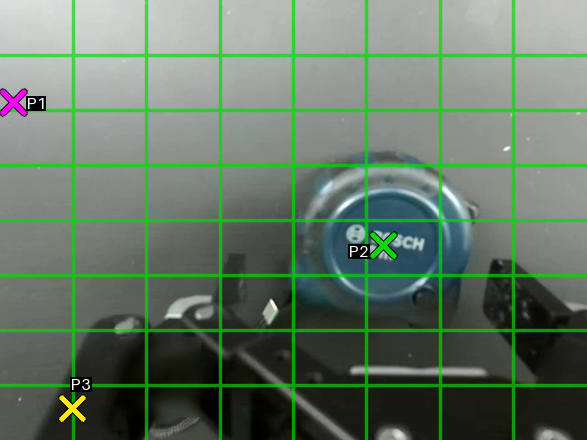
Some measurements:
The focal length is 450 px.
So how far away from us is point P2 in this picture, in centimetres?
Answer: 15.3
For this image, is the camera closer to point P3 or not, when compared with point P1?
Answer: Yes
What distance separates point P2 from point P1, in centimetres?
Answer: 15.6
